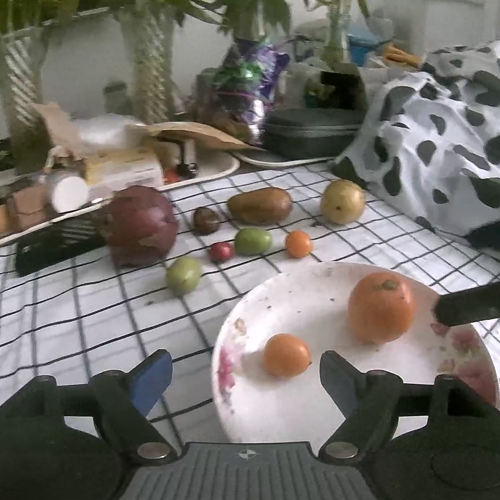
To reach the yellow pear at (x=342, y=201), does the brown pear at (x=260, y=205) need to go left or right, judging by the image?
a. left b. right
b. right
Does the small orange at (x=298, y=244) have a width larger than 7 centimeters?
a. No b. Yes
a. No
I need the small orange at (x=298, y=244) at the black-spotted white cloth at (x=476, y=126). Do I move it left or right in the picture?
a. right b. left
a. right
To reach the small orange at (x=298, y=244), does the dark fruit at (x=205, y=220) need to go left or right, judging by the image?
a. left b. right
b. right
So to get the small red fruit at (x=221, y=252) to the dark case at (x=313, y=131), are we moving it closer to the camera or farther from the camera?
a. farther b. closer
a. farther
